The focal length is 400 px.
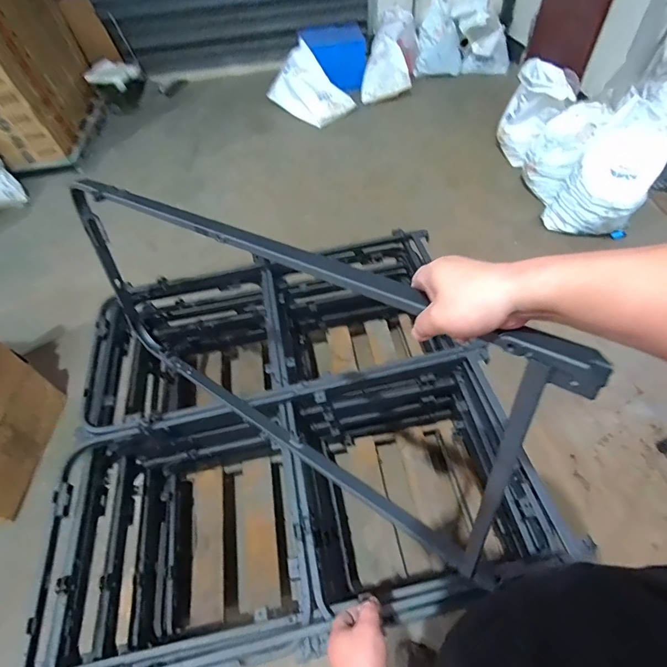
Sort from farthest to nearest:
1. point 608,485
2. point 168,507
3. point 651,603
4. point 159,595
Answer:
point 608,485, point 168,507, point 159,595, point 651,603

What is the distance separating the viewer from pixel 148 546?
3.574 ft

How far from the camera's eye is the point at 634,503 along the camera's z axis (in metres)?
1.318

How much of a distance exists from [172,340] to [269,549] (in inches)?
31.77

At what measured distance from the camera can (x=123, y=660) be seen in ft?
2.477

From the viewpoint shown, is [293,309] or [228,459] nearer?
[228,459]

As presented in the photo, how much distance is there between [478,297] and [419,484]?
108.4 cm

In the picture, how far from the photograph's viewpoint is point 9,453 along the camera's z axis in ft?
4.630

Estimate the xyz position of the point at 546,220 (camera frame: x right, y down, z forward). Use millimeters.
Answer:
(1103, -585, 2057)

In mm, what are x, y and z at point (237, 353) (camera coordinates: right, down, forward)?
(-395, 81, 1635)

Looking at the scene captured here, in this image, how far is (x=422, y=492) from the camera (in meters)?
1.262

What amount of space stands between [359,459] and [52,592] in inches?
33.55

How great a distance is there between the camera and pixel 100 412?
102.4 centimetres

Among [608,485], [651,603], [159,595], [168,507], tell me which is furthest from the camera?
[608,485]

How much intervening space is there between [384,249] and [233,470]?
90.2 cm

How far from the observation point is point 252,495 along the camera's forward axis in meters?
1.270

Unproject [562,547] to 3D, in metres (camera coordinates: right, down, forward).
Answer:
(0.433, 0.405, 0.750)

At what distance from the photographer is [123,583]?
3.182 feet

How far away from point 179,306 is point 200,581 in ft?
2.786

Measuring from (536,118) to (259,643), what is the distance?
280.6 cm

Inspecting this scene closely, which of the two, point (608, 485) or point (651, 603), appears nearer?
point (651, 603)

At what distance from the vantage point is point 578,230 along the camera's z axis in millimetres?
1964

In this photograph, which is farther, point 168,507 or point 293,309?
point 293,309
